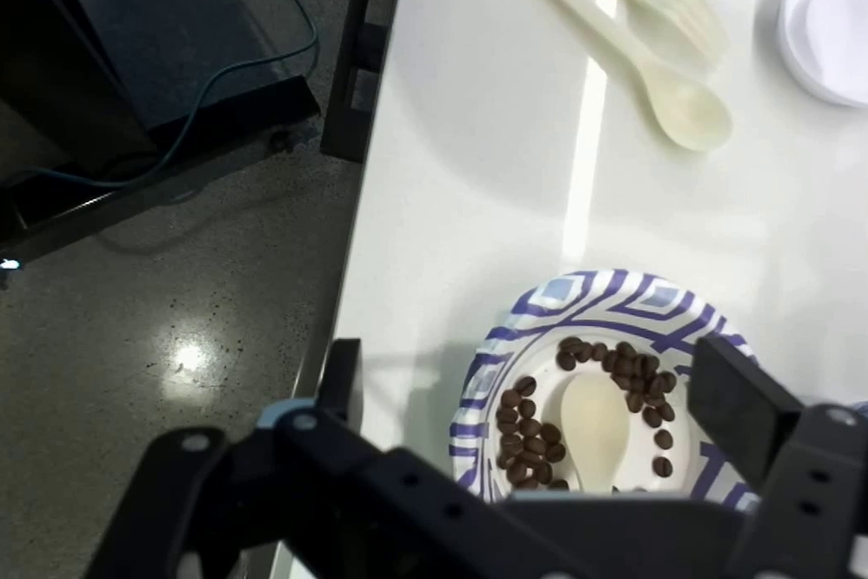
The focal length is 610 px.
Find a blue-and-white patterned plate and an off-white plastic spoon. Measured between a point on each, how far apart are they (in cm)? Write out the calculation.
Blue-and-white patterned plate: pixel (609, 306), depth ≈ 27.3 cm
Off-white plastic spoon: pixel (595, 414), depth ≈ 29.2 cm
Gap in the image plane ≈ 5.2 cm
Depth gap = 29.2 - 27.3 = 1.9 cm
Total distance = √(gap in the image plane² + depth gap²) = √(5.2² + 1.9²) = 5.5 cm
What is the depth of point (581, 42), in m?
0.317
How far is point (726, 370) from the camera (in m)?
0.142
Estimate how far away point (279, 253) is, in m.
1.131
